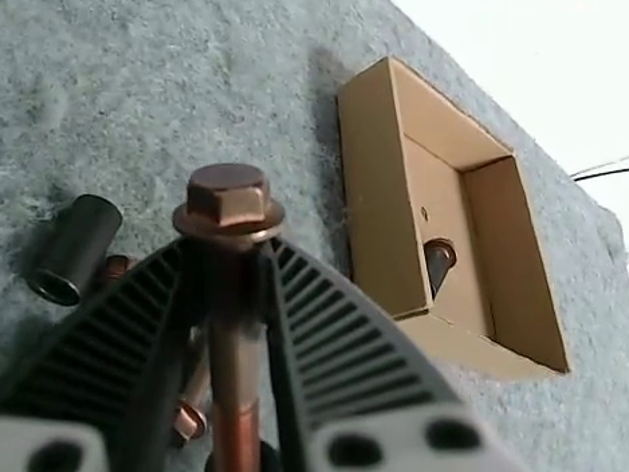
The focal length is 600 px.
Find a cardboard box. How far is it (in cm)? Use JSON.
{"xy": [428, 176], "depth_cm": 39.6}
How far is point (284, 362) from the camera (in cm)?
9.2
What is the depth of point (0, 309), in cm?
17.5
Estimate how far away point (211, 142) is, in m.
0.265
